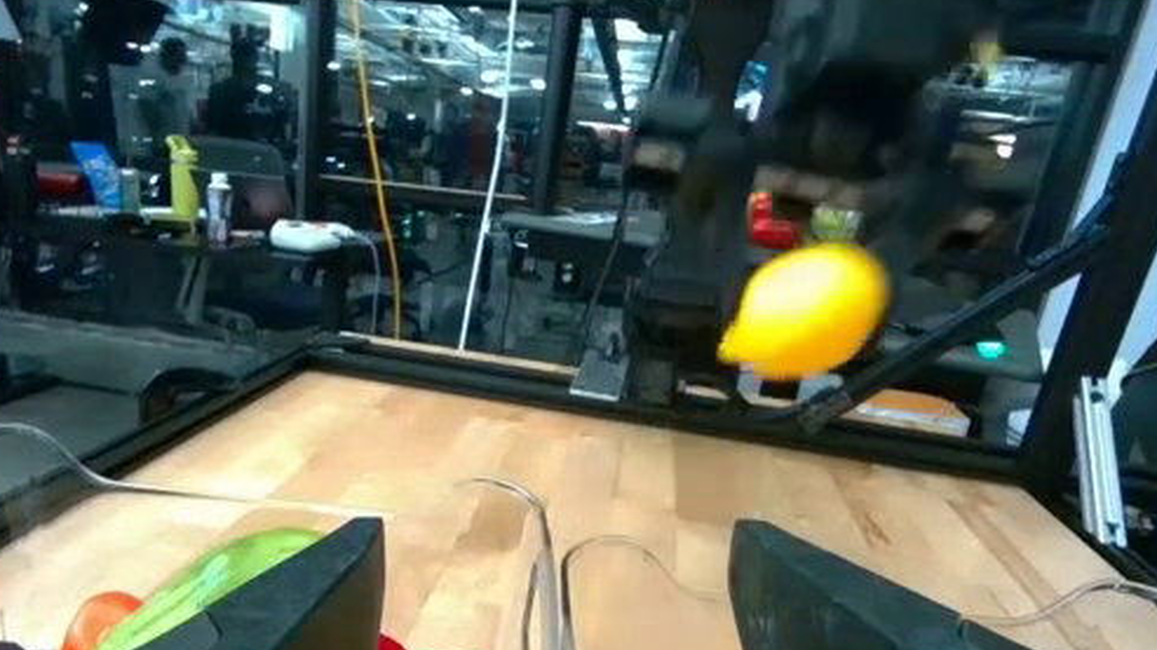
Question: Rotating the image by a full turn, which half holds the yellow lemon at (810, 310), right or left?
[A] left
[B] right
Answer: B

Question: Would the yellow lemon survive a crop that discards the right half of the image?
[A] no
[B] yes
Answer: A

